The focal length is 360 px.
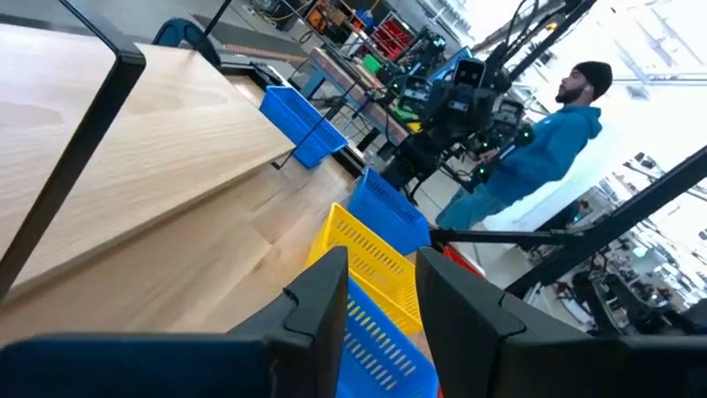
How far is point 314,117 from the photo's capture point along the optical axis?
68.5 centimetres

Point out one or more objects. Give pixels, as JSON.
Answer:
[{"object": "person", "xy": [530, 155]}]

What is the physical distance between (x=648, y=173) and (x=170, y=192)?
426.5 cm

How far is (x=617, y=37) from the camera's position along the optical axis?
3.261 metres

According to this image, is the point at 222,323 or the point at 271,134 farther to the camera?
the point at 271,134

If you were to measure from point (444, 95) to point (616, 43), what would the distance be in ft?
12.281

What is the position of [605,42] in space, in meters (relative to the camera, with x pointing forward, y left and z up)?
(3.304, -2.352, 1.460)

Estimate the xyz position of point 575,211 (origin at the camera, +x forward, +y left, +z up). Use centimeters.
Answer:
(369.8, -232.1, -13.3)

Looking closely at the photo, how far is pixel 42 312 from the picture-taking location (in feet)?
0.679

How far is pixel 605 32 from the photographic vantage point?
3.288 metres

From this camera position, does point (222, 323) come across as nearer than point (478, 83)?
Yes

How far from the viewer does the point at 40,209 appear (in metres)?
0.128

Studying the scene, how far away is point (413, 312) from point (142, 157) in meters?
0.356

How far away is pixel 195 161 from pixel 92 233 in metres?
0.131

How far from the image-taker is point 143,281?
0.867 ft

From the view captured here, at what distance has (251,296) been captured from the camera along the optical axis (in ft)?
1.073

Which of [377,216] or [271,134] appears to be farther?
[377,216]

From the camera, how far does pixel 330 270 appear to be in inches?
3.38
